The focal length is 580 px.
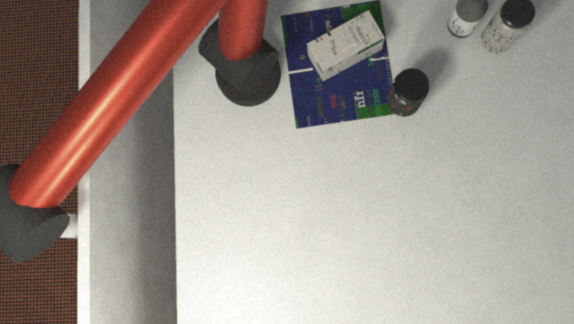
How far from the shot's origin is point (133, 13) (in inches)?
49.91

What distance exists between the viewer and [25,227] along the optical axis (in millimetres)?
827

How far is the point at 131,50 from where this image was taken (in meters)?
0.794

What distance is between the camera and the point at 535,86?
120.5 centimetres

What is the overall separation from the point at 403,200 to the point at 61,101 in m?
1.325

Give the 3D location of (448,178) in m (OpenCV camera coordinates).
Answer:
(0.329, 0.033, 1.190)

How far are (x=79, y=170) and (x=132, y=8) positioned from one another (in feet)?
1.761

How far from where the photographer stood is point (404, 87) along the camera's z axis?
109.9 centimetres

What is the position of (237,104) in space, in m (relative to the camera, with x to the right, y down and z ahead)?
(-0.105, -0.122, 1.237)

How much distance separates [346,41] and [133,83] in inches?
20.10

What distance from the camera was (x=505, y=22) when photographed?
3.562 feet

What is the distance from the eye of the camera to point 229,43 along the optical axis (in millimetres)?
1010

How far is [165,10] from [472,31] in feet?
2.275

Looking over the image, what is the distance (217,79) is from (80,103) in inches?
17.33

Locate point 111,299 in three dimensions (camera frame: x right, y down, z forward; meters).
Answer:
(-0.319, 0.248, 1.041)

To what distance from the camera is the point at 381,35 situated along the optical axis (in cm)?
116.7

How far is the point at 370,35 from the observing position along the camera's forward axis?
1169 mm
